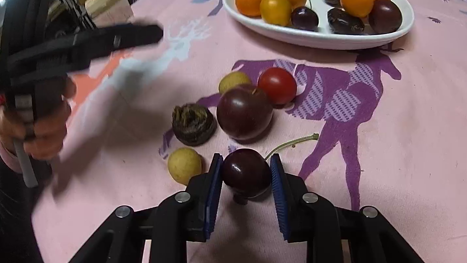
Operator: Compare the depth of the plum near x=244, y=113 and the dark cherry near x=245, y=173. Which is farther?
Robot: plum
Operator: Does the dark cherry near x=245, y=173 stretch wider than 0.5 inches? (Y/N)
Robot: Y
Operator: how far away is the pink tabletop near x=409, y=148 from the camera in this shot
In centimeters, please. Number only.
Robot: 11.1
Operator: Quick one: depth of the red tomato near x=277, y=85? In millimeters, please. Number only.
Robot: 146
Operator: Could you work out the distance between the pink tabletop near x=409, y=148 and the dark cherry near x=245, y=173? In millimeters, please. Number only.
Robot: 122
